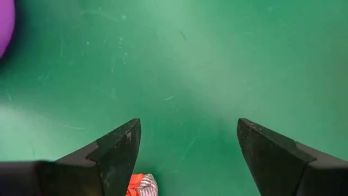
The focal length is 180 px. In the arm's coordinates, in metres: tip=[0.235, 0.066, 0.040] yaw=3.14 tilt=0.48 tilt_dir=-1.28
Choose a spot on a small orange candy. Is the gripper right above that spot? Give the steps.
Small orange candy: at (139, 185)
Spot straight below the gripper: (193, 123)
Gap right in the image ≈ -0.039 m
Gap up in the image ≈ -0.047 m
Image right, in the arm's axes = (cos(yaw), sin(yaw)) = (cos(3.14), sin(3.14)) = (-1.000, 0.002)
Image up, in the arm's axes = (-sin(yaw), cos(yaw)) = (-0.002, -1.000)
Move = gap right × image right + gap up × image up = -0.039 × (-1.000, 0.002) + (-0.047) × (-0.002, -1.000) = (0.039, 0.047) m
Goal = tip + move = (0.235, 0.066) + (0.039, 0.047) = (0.274, 0.113) m
Length of the move = √(0.039² + 0.047²) = 0.061 m
Lined up (within 0.02 m)? 0.061 ≥ 0.02, so no
